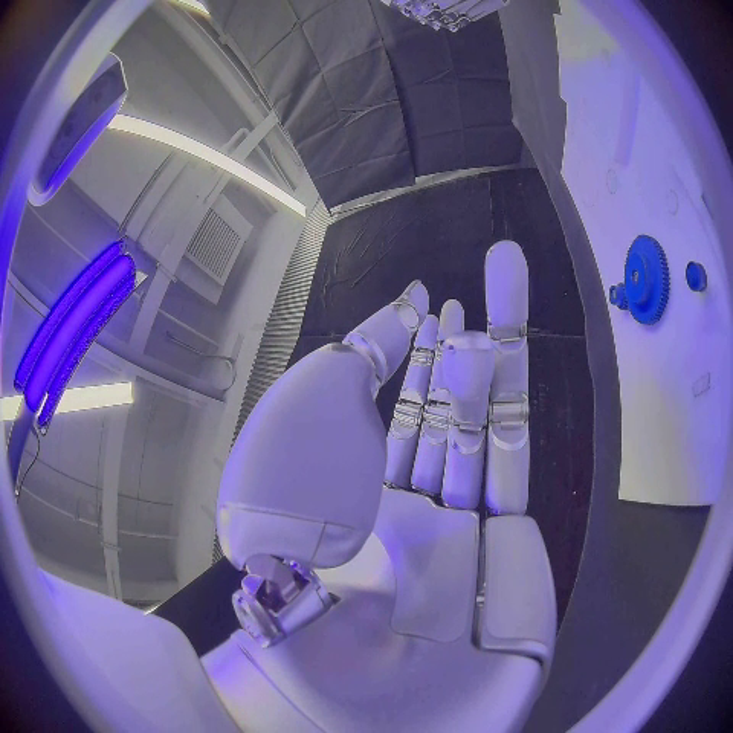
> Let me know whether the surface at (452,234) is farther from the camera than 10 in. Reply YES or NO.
YES
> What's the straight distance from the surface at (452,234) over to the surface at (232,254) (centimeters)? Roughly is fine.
That's roughly 182 cm.
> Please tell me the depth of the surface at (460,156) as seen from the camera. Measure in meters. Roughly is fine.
Close to 0.88 m.
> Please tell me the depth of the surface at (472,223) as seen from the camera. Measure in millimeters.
I'd estimate 813 mm.
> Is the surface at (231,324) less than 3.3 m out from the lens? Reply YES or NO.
YES
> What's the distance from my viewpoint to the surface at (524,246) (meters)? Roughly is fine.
0.67 m from the camera.
